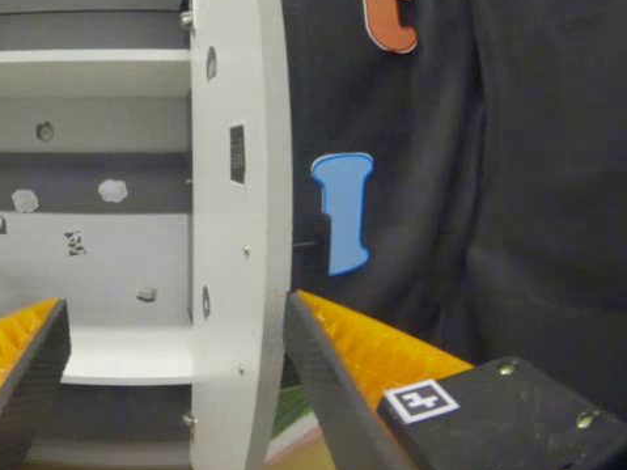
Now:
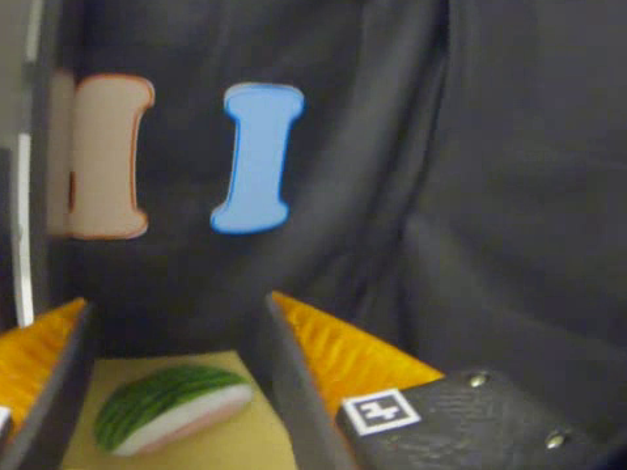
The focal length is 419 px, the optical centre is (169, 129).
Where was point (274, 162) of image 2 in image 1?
[354, 216]
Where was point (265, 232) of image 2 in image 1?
[350, 274]
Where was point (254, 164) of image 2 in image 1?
[338, 219]
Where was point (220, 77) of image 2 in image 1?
[307, 152]
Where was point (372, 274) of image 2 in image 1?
[443, 298]
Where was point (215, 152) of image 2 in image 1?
[307, 214]
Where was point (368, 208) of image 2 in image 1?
[434, 242]
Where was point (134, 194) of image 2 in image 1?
hidden
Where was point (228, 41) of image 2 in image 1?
[309, 120]
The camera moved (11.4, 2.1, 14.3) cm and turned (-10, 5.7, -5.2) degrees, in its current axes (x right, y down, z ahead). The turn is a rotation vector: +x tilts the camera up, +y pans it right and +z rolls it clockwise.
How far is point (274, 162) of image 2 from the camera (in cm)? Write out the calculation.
Same point in image 1: (354, 216)
Lens distortion: too large to triangulate
Depth ~ 75.0 cm
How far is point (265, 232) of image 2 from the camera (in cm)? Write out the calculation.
Same point in image 1: (350, 274)
Lens distortion: too large to triangulate
Depth ~ 76.5 cm
